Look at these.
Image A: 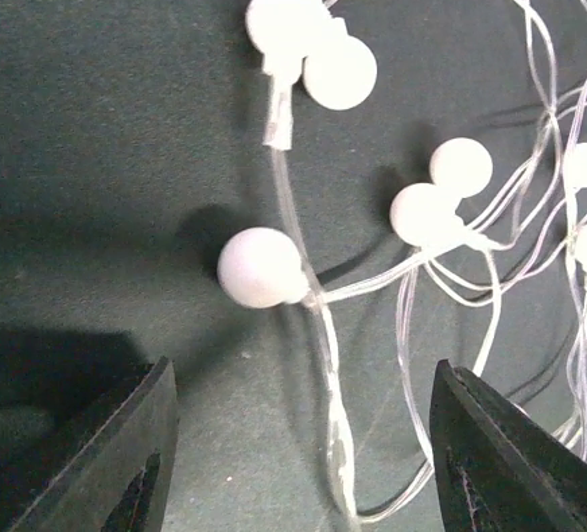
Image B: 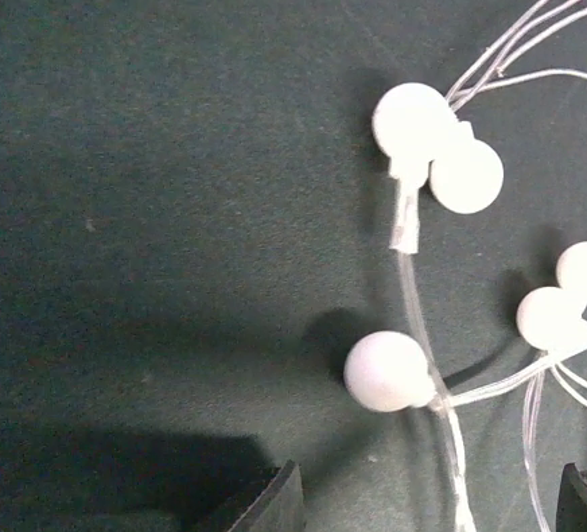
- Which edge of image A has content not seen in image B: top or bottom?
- Bottom.
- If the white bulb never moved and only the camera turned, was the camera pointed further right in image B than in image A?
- No.
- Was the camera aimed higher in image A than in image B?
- No.
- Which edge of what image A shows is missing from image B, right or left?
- Right.
